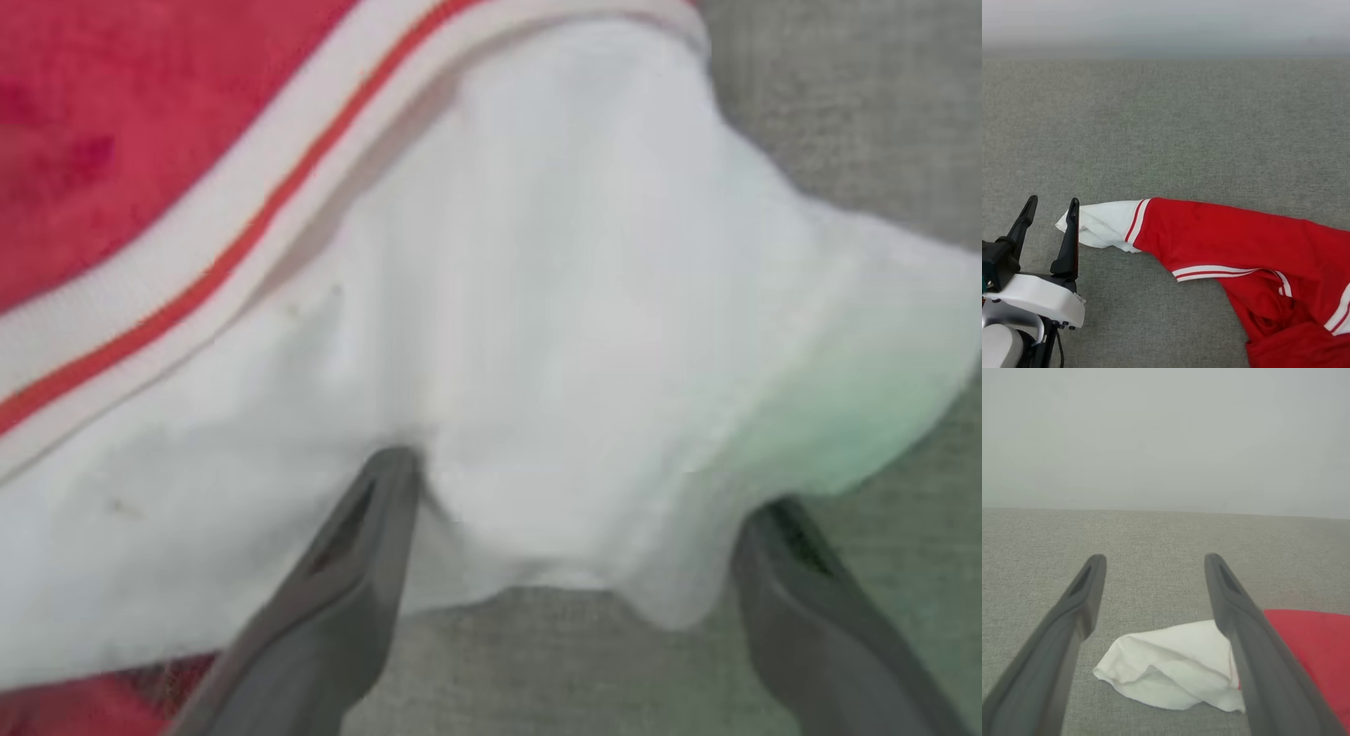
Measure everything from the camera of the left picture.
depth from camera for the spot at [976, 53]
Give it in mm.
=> 102 millimetres
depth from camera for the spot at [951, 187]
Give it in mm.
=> 100 millimetres
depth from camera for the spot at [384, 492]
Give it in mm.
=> 95 millimetres
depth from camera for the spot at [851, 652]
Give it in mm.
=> 69 millimetres
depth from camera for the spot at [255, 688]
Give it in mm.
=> 72 millimetres
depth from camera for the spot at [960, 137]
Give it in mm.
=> 101 millimetres
